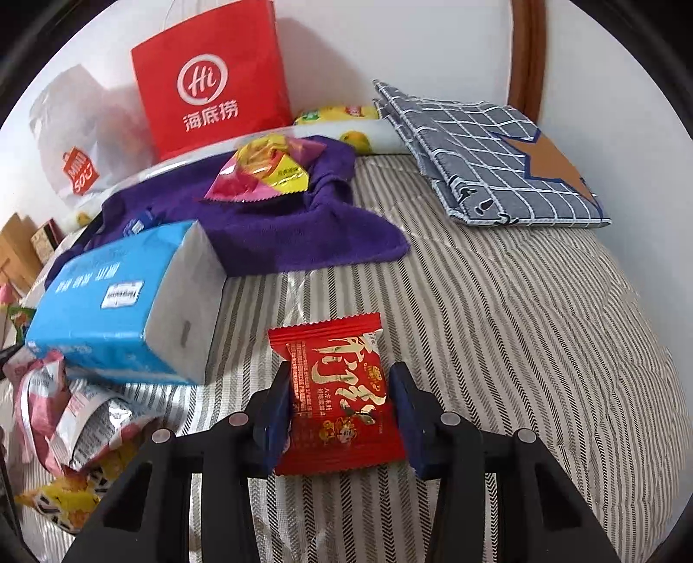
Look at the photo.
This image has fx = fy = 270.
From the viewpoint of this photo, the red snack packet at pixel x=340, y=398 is 0.101 metres away.
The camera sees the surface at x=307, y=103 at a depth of 0.387 metres.
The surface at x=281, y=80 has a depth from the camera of 0.291 metres.
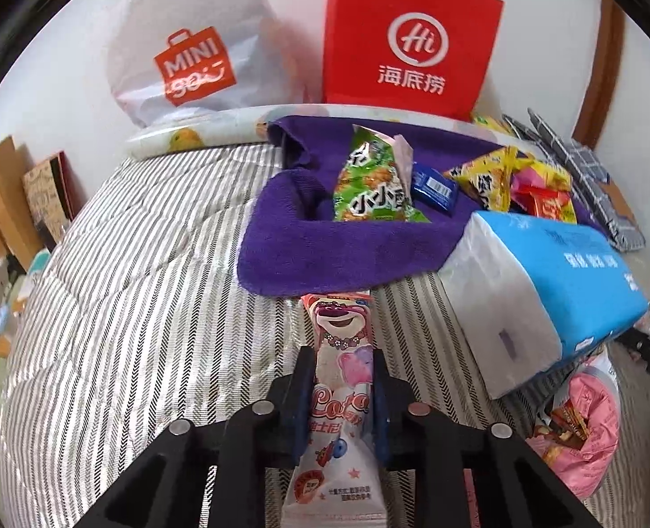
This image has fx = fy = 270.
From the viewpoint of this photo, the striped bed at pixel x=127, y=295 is 0.144 metres away.
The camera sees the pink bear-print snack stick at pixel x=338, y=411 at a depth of 0.089 metres.
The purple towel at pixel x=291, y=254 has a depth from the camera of 0.137 metres.
